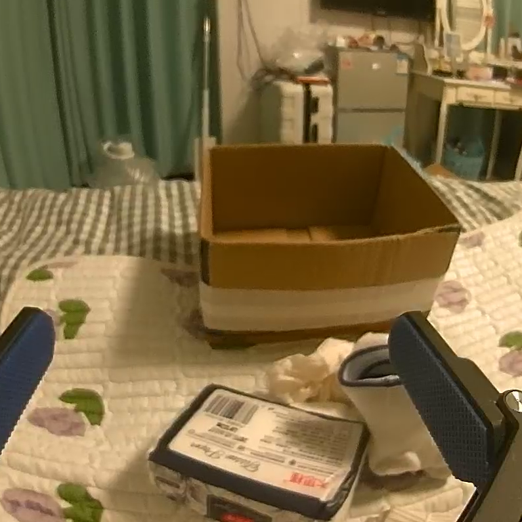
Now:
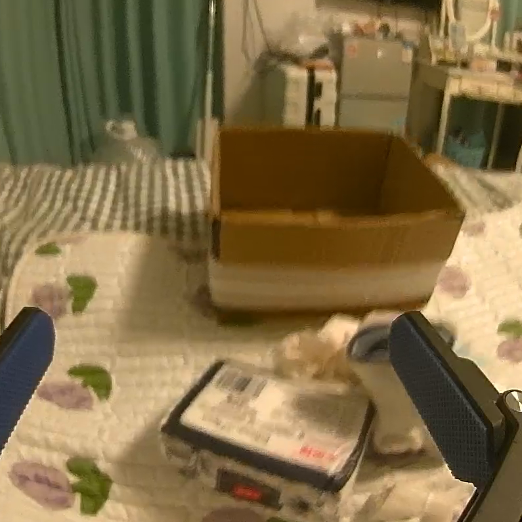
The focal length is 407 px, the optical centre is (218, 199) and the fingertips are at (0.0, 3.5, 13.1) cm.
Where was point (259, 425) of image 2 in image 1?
[248, 452]
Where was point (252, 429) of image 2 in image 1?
[241, 456]
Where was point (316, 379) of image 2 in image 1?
[310, 403]
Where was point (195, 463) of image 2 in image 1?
[185, 491]
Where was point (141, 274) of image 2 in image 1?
[133, 298]
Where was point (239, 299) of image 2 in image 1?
[231, 322]
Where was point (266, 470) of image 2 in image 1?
[257, 498]
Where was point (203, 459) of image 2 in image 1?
[192, 487]
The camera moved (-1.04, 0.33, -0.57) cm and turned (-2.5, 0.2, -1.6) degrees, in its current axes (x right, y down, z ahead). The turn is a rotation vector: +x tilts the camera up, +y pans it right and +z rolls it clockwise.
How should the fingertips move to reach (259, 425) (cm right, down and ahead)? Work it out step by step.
Match in image 1: (248, 452)
Lens distortion: significant, but it mostly cancels in the depth
With the camera's turn undone = (248, 452) rotated by (2.5, -0.2, 1.6) degrees = (239, 429)
Shift in x = 239 - 259 = -20 px
Pixels from centre = 239 - 218 = 21 px
Depth = (focal length · move right - pixels from centre · move ahead) / shift = (407 · (-1.04) - 21 · (-0.57)) / (-20) = (-423.28 - (-11.97)) / (-20) = -411.31 / (-20) = 20.6 cm
Right of the camera ≈ 2.3 cm
Down from the camera ≈ 12.9 cm
Offset = (right, down, depth) - fingertips = (2.3, 12.9, 20.6) - (0.0, 3.5, 13.1) = (2.3, 9.4, 7.5) cm
Between the fingers? no
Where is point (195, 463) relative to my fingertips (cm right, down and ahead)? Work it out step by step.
Match in image 1: (185, 491)
Lens distortion: too large to triangulate
Depth by eye ≈ 19.4 cm
Right of the camera ≈ -1.3 cm
Down from the camera ≈ 14.9 cm
Offset = (right, down, depth) - fingertips = (-1.3, 14.9, 19.4) - (0.0, 3.5, 13.1) = (-1.3, 11.4, 6.3) cm
Between the fingers? no
